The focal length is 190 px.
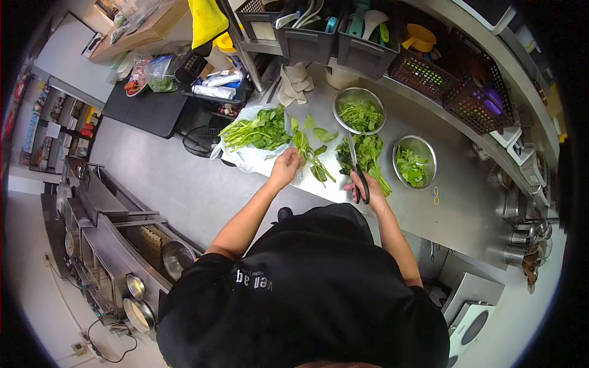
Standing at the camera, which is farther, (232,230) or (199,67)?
(199,67)

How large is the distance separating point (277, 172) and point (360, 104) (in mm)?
433

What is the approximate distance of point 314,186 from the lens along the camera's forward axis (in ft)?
2.098

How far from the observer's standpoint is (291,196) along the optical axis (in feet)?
4.733

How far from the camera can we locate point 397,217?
0.606 metres

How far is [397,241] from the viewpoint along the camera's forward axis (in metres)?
0.383

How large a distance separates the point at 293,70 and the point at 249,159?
388 mm

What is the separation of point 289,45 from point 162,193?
1.916 m

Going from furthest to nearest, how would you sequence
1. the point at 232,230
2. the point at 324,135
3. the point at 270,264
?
1. the point at 324,135
2. the point at 232,230
3. the point at 270,264

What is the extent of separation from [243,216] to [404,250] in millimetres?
396

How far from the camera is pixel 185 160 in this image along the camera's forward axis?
1651mm

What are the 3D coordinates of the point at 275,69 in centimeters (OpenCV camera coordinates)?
(-4.5, -50.7, 69.7)

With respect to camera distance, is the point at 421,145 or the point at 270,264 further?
the point at 421,145

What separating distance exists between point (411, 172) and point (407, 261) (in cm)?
30.6

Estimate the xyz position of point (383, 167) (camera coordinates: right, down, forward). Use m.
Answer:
(0.358, -0.070, 0.623)

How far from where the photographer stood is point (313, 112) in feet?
2.230

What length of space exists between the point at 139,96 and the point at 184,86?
0.515 meters

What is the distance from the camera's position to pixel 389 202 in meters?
0.590

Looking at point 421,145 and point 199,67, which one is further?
point 199,67

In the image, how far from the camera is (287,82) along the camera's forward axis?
644mm

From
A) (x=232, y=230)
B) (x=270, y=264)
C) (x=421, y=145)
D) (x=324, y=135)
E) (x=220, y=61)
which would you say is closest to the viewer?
(x=270, y=264)

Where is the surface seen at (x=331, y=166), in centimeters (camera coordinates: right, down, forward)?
(15.8, -6.9, 63.4)

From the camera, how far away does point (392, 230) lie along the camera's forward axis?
0.398 m
